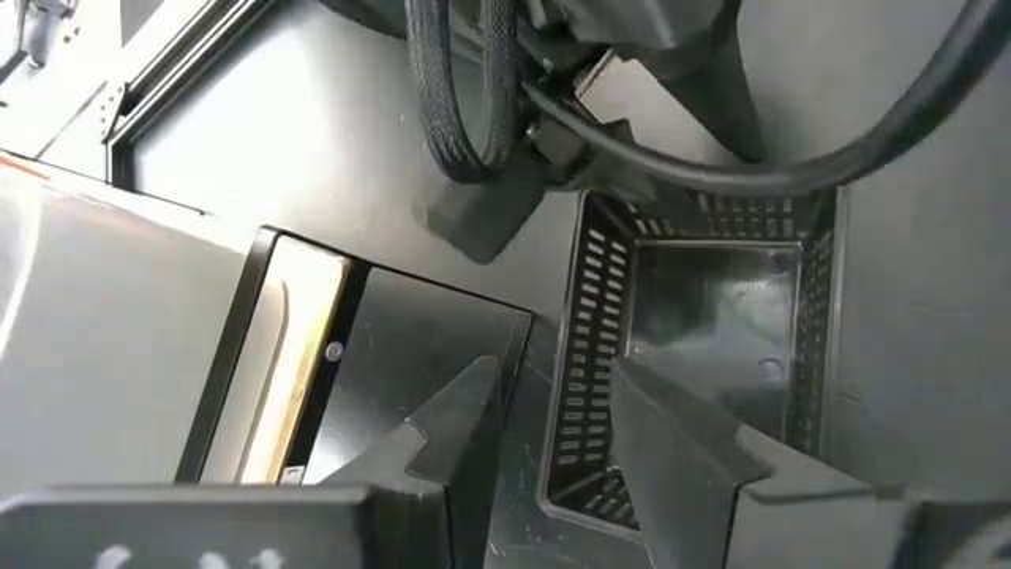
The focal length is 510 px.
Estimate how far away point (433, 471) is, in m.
0.060
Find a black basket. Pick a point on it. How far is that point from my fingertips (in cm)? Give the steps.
Where the fingertips would meet: pixel (557, 379), depth ≈ 11.0 cm
Black basket: pixel (700, 283), depth ≈ 26.4 cm
Forward = object depth - fingertip depth = 26.4 - 11.0 = 15.4 cm
Right of the fingertips ≈ 8.8 cm
Down from the fingertips ≈ -2.2 cm
Distance = sqrt(forward^2 + right^2 + down^2) = sqrt(15.4^2 + 8.8^2 + (-2.2)^2) = 17.9 cm
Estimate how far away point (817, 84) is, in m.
0.254
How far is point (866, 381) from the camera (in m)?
0.224
